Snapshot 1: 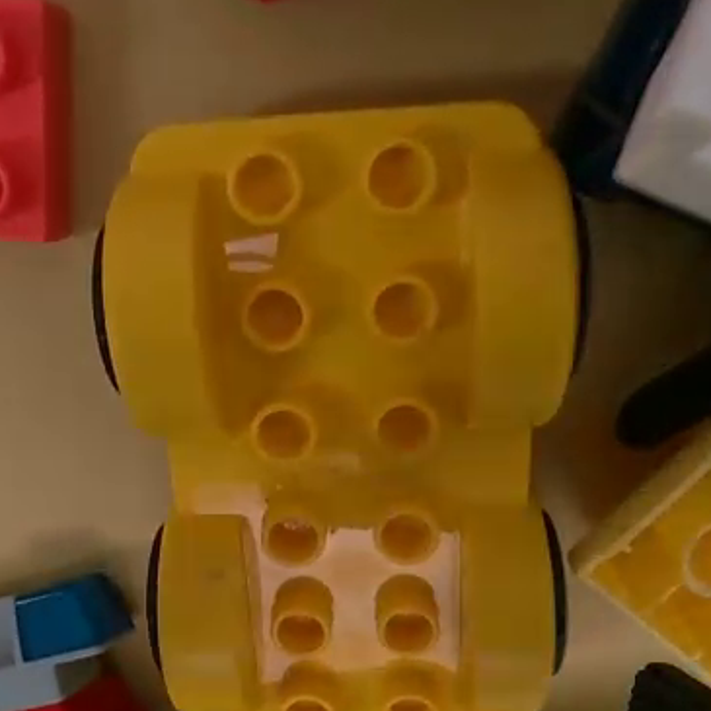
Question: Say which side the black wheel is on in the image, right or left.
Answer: left

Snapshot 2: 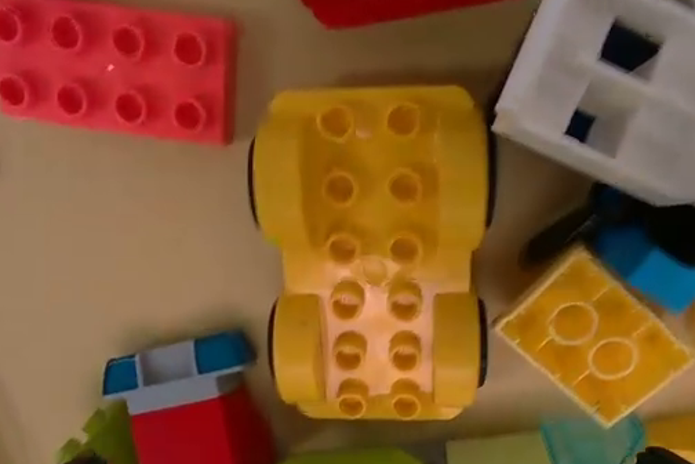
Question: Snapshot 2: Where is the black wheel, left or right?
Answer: right

